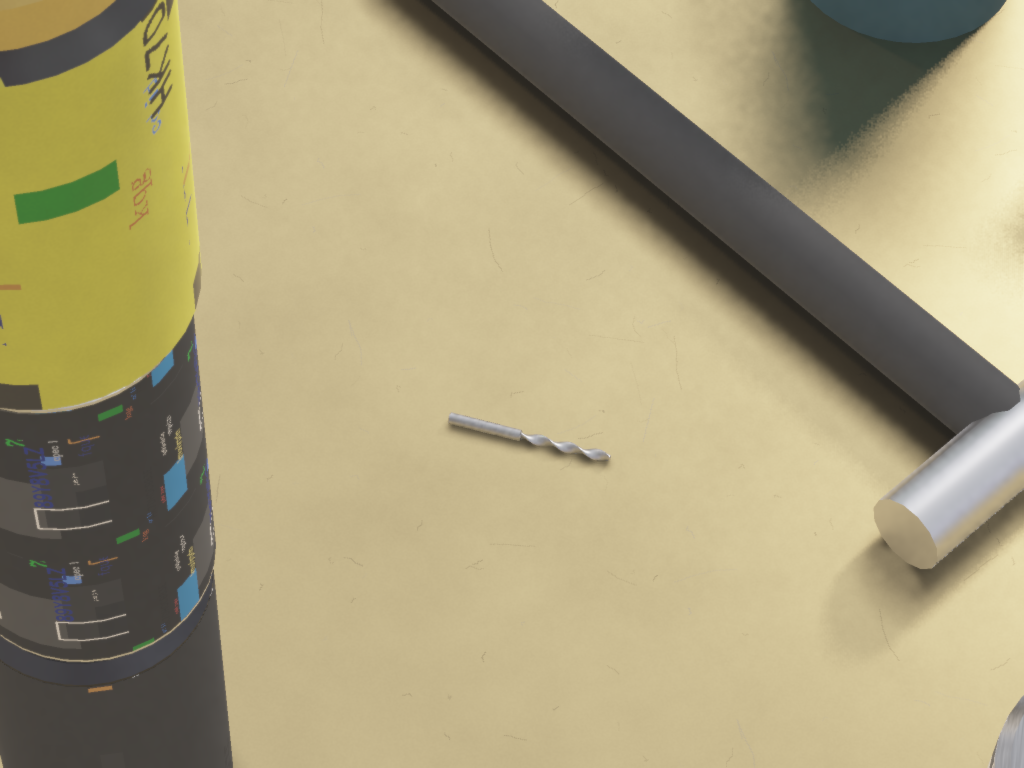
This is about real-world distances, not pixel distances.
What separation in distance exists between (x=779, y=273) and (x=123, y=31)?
0.44 m

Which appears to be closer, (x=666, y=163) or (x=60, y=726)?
(x=60, y=726)

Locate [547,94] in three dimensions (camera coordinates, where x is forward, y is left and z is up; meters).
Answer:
(1.006, -0.012, 0.101)

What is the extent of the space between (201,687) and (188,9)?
1.104 feet

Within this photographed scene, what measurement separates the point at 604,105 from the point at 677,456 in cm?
13.3

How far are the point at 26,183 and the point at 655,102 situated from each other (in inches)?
17.48

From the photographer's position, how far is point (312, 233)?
0.98 meters

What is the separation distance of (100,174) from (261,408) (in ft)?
1.19

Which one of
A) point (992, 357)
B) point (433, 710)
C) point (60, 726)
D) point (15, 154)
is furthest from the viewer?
point (992, 357)

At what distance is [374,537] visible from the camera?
35.83 inches

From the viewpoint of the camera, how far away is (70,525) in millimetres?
684

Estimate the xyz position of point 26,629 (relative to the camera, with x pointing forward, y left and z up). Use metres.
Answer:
(0.729, 0.123, -0.062)

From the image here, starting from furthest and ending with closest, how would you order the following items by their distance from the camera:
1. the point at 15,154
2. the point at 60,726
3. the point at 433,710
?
1. the point at 433,710
2. the point at 60,726
3. the point at 15,154

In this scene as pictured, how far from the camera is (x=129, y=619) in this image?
28.57 inches

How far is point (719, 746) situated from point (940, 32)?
11.85 inches

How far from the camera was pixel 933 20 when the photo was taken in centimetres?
102.8

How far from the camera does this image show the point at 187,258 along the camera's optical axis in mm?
631

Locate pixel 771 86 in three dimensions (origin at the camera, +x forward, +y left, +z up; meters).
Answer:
(1.023, -0.092, 0.106)

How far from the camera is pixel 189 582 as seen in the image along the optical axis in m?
0.73

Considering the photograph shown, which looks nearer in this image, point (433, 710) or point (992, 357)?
point (433, 710)

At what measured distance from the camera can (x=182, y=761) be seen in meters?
0.80

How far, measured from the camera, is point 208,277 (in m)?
0.97

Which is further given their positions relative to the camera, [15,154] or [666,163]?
[666,163]
